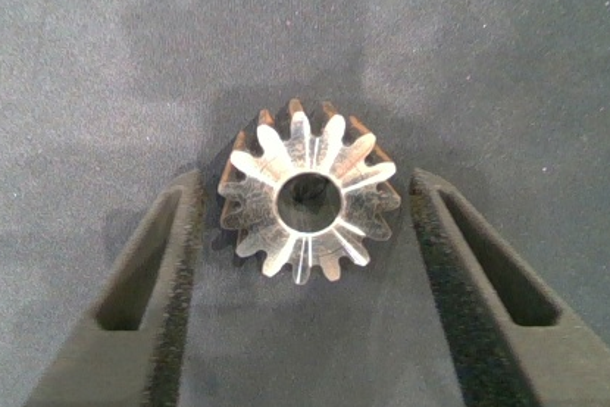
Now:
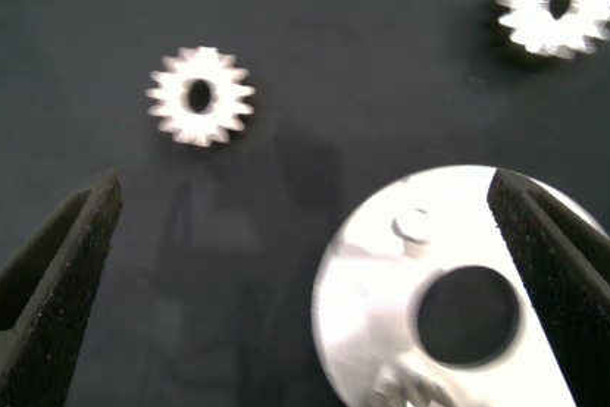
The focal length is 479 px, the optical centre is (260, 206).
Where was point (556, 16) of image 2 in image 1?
out of view
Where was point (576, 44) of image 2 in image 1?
out of view
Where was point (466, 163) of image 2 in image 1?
out of view
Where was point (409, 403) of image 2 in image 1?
out of view
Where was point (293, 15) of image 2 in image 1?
out of view
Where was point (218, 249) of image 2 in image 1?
out of view
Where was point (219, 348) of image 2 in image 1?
out of view
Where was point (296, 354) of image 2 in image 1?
out of view
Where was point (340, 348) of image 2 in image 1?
out of view
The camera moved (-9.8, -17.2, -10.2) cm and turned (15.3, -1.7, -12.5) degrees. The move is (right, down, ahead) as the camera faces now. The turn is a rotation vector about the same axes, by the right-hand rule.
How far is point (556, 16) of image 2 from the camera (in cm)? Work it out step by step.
In image 1: out of view, so can't triangulate
Estimated depth: about 19.9 cm
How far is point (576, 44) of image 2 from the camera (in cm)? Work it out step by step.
In image 1: out of view, so can't triangulate
Estimated depth: about 19.2 cm
